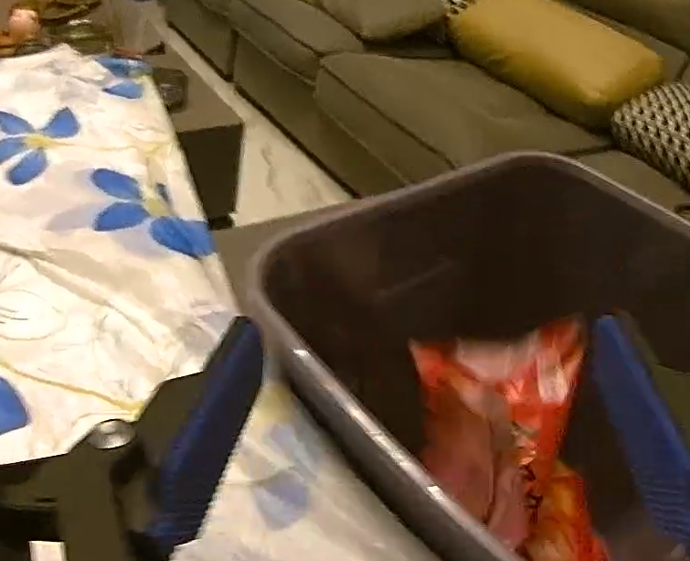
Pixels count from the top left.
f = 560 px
Compare the depth of the surface at 146,496 and the surface at 434,292. Which is farther? The surface at 434,292.
Report the depth value at the surface at 637,124. (in centimetres) Round it. Say it as you would aloud. One hundred nineteen centimetres.
Depth comparison between the surface at 33,212 and the surface at 291,44: which is farther? The surface at 291,44.
I need to know if the surface at 384,72 is closer than 300 centimetres to the camera. Reply YES or NO. YES.
Distance of the surface at 631,138 from the lens (centimetres)? Round it. Say it as you would aloud. One hundred twenty-three centimetres.
Determine the distance from the surface at 631,138 to the surface at 33,212. (in centimetres) Round it. Say it as you would aloud. One hundred thirty-three centimetres.
